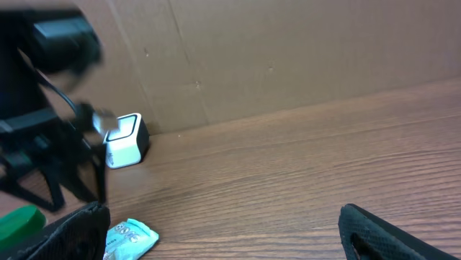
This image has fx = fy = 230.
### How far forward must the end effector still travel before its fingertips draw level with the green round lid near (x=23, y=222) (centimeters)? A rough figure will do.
16 centimeters

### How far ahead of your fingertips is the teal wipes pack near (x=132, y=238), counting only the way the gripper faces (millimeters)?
155 millimeters

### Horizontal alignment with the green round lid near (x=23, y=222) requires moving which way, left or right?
Left

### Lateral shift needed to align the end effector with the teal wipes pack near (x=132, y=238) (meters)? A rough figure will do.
Left 0.13 meters

